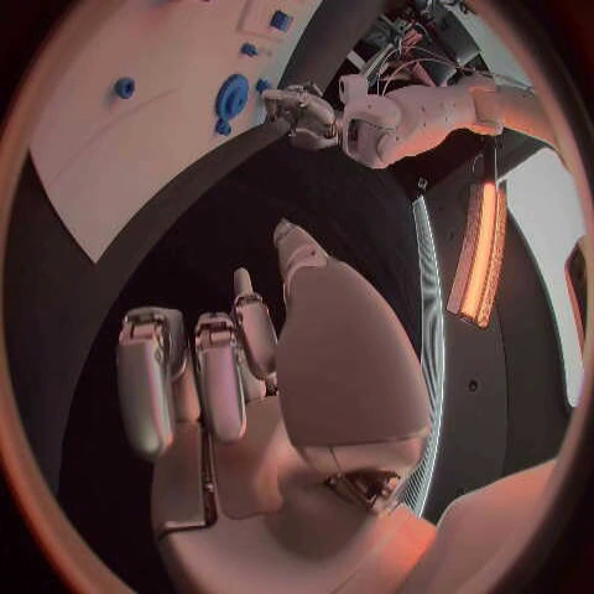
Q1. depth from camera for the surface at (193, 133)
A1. 160 mm

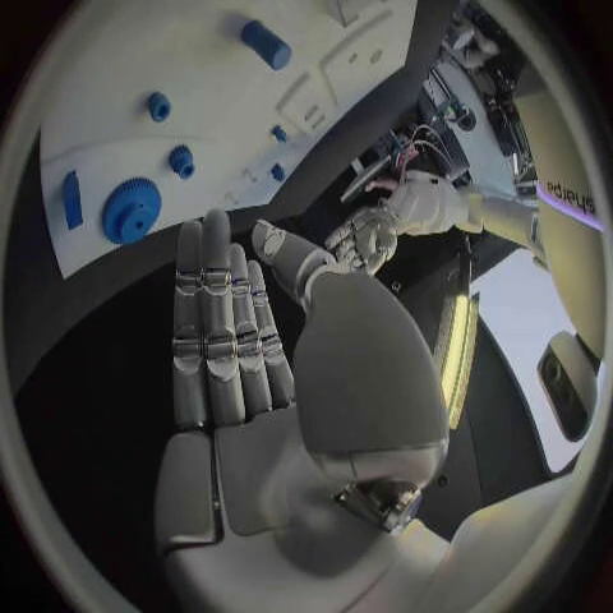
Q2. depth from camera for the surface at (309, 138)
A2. 253 mm

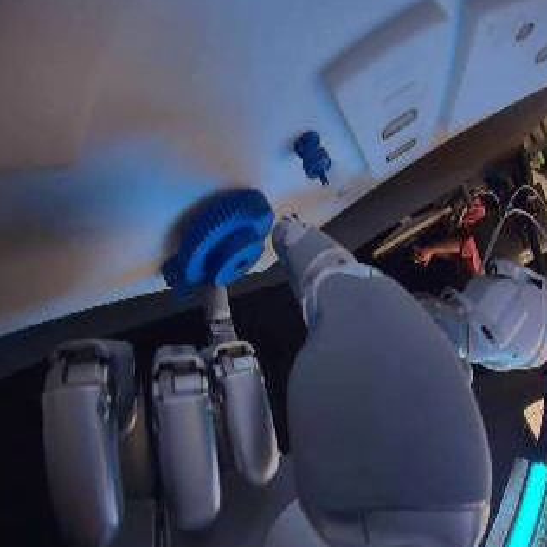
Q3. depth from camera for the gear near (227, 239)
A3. 123 mm

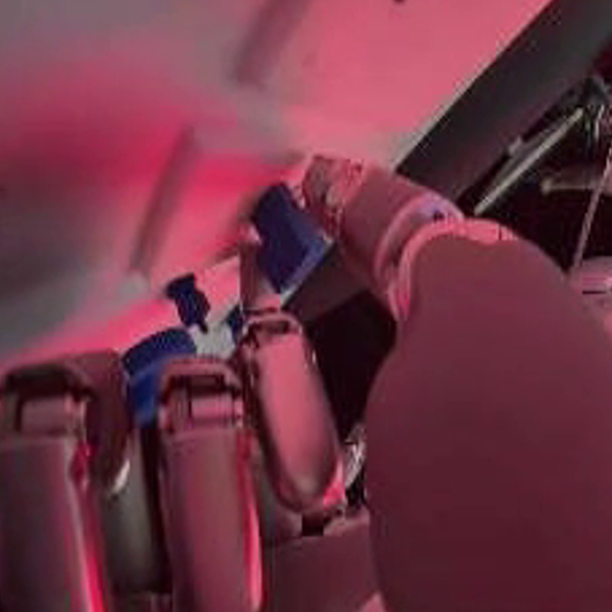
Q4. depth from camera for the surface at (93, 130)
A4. 66 mm

